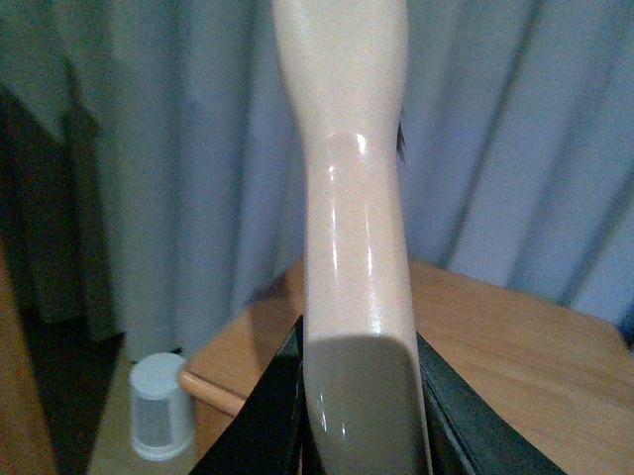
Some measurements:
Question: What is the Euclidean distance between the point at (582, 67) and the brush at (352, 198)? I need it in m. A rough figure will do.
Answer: About 0.57 m.

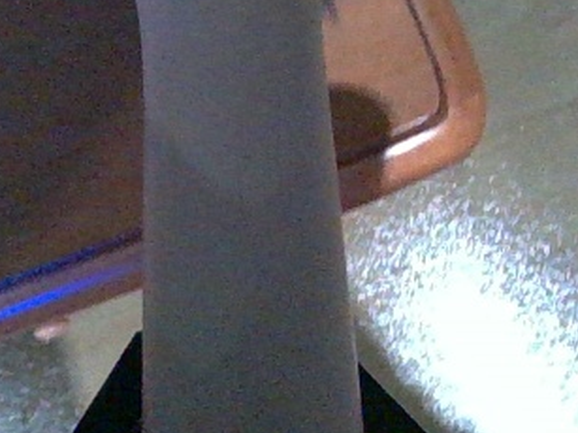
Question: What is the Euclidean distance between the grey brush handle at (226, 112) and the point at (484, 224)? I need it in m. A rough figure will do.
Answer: About 0.57 m.

